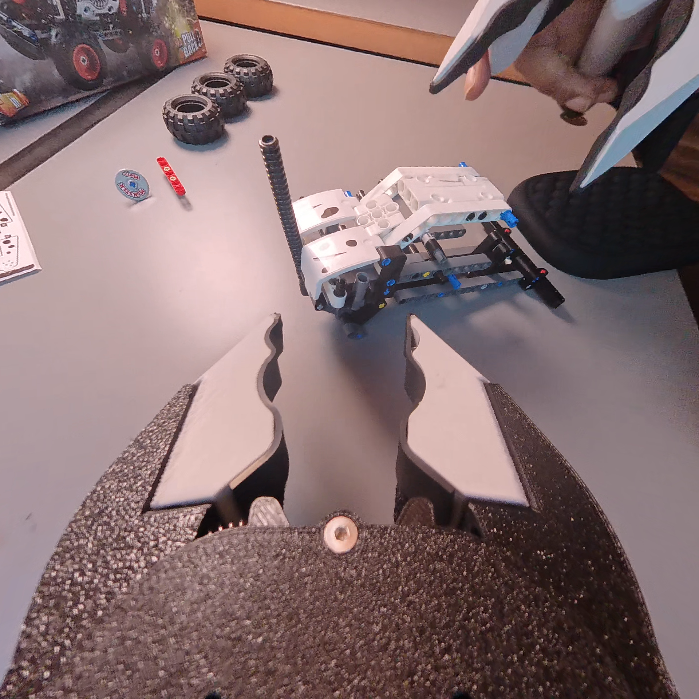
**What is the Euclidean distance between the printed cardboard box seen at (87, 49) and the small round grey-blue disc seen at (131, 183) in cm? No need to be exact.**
20 cm

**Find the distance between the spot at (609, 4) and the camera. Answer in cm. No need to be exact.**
16 cm

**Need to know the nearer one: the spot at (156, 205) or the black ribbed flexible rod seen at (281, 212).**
The black ribbed flexible rod seen at (281, 212)

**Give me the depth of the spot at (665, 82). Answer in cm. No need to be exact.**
12 cm

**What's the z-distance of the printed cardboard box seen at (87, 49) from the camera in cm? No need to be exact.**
30 cm

